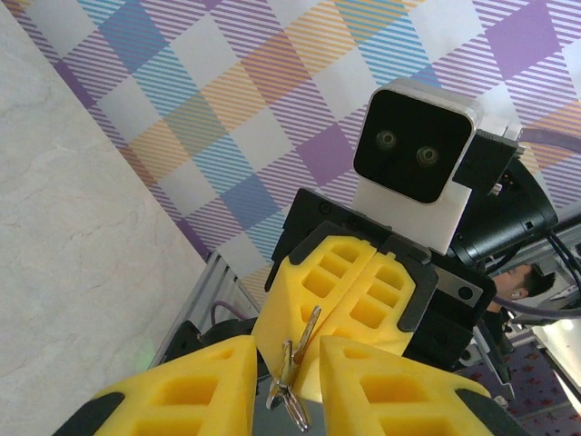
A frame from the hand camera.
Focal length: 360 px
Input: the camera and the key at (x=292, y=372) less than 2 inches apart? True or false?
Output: False.
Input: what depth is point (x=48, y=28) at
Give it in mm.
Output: 605 millimeters.
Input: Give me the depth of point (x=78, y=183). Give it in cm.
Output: 49 centimeters.
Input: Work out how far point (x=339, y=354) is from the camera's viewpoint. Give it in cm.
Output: 8 centimeters.
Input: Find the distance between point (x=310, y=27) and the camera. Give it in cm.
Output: 57 centimeters.
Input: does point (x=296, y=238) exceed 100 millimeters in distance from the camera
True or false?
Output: True.
